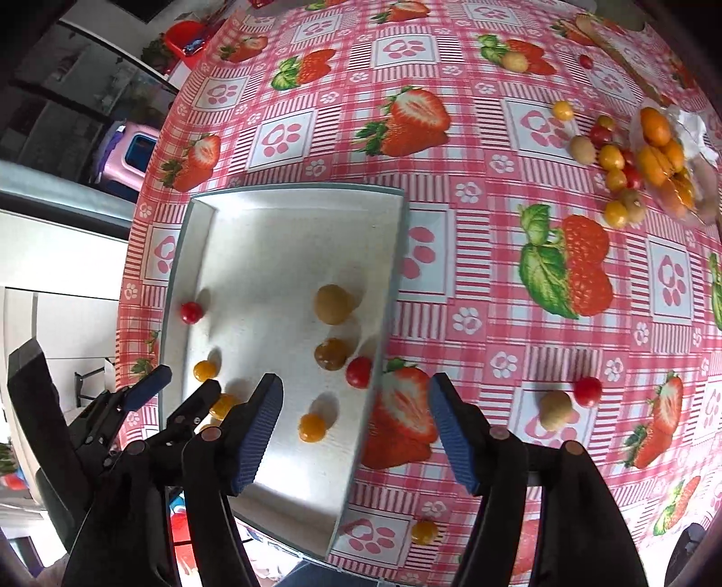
The depth of point (444, 536) is 0.162 m.
The depth of point (394, 479) is 0.181 m.
The depth of point (454, 298) is 0.178 m.
